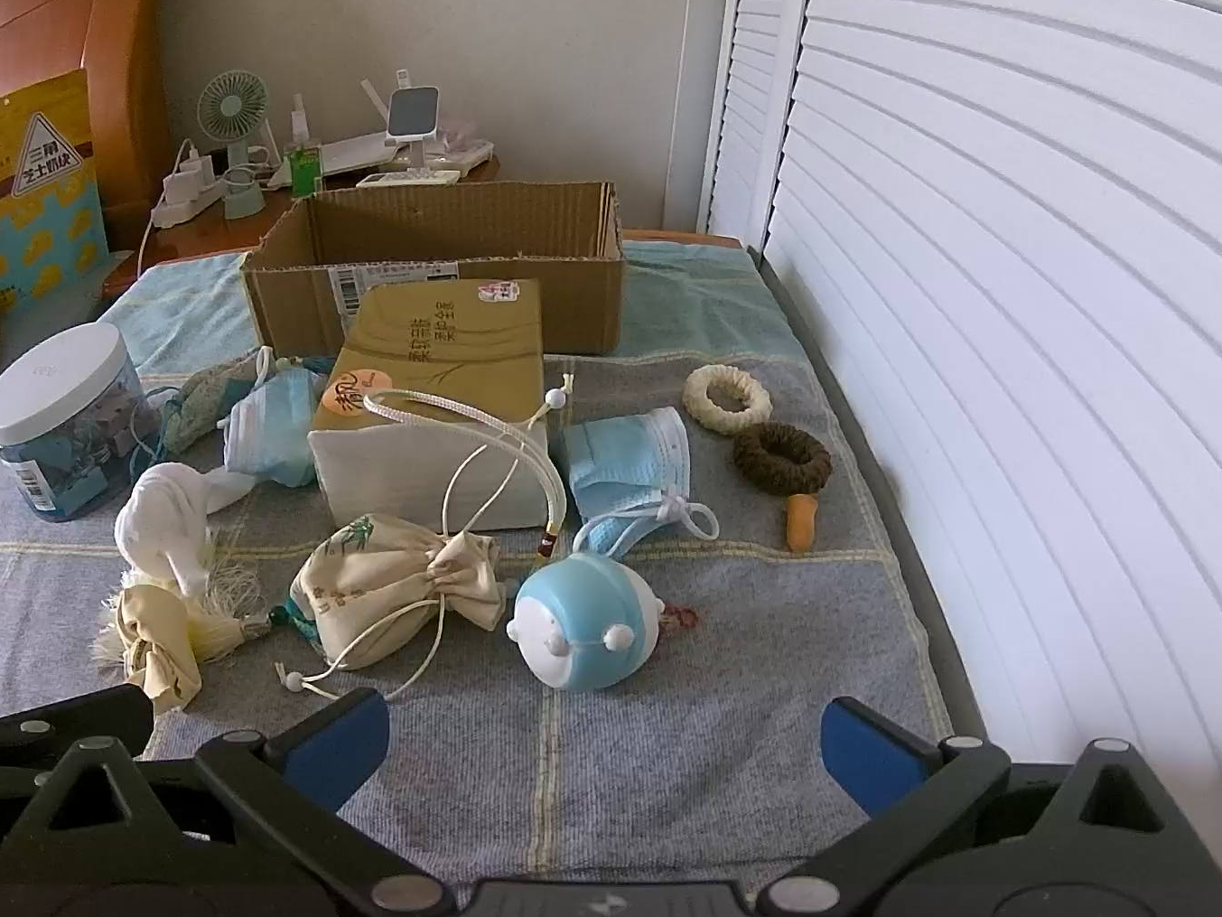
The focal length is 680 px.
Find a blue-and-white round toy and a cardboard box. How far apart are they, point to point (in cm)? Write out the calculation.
Blue-and-white round toy: pixel (587, 618), depth: about 21.1 cm
Cardboard box: pixel (557, 235), depth: about 45.4 cm
Gap in the image plane: about 24.9 cm
Depth gap = 45.4 - 21.1 = 24.3 cm
Distance = sqrt(gap in the image plane^2 + depth gap^2) = sqrt(24.9^2 + 24.3^2) = 34.8 cm
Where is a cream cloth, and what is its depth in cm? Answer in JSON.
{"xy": [377, 565], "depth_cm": 23.3}
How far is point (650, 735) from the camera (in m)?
0.225
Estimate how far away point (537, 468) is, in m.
0.252
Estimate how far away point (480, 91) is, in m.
0.857
